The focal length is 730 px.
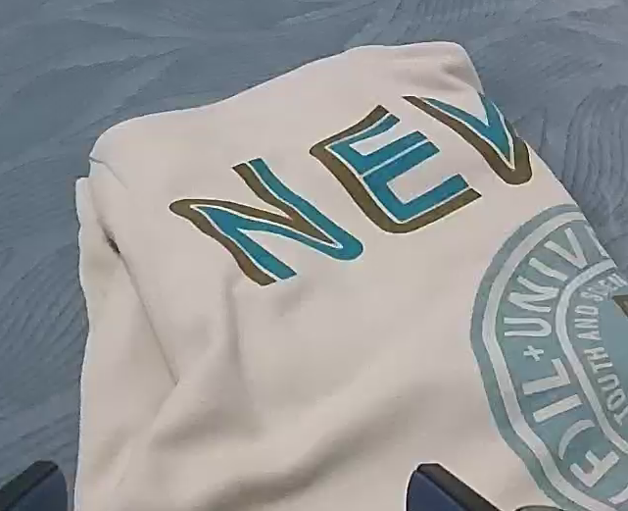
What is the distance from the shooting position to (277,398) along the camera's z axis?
1.115 ft

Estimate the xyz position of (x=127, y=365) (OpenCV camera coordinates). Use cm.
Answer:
(-9.1, 5.4, 35.2)

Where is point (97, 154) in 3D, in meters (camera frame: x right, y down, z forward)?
(-0.146, -0.070, 0.484)

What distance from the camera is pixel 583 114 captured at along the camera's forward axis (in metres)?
0.539

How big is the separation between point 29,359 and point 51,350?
1.3 cm

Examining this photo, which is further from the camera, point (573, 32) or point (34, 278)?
point (573, 32)

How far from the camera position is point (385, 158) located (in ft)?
1.559

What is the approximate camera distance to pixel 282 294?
15.01 inches

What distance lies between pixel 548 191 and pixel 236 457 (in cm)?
26.6

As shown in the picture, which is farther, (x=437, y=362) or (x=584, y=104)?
(x=584, y=104)

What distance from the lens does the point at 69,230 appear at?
1.540ft

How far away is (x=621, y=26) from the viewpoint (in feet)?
2.082

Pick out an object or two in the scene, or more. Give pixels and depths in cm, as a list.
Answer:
- white T-shirt (302, 365): 35.1 cm

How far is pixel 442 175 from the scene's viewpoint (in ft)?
1.524

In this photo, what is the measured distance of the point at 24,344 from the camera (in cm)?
39.8

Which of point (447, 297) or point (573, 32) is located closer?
point (447, 297)

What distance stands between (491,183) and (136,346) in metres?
0.243

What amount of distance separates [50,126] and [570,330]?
0.421 metres
